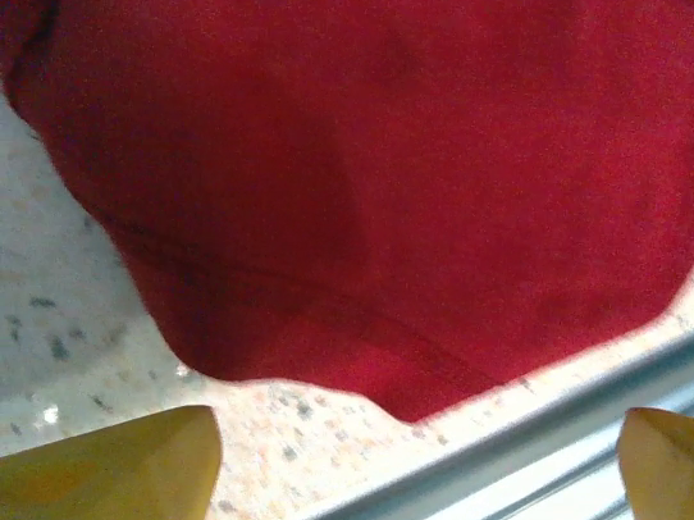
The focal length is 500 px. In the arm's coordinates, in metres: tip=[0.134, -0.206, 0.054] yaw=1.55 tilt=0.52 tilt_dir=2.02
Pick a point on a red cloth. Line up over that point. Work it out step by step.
Red cloth: at (402, 174)
Going straight down, the gripper lands at: (349, 354)
Error right in the image ≈ 0.015 m
Error up in the image ≈ 0.044 m
Image right, in the arm's axes = (cos(yaw), sin(yaw)) = (cos(1.55), sin(1.55)) = (0.021, 1.000)
Image up, in the arm's axes = (-sin(yaw), cos(yaw)) = (-1.000, 0.021)
Move = error right × image right + error up × image up = 0.015 × (0.021, 1.000) + 0.044 × (-1.000, 0.021) = (-0.044, 0.016) m
Target = tip + move = (0.134, -0.206) + (-0.044, 0.016) = (0.090, -0.190) m
Distance to move = √((-0.044)² + 0.016²) = 0.047 m
Lined up to begin with (within 0.02 m)? 0.047 ≥ 0.02, so no
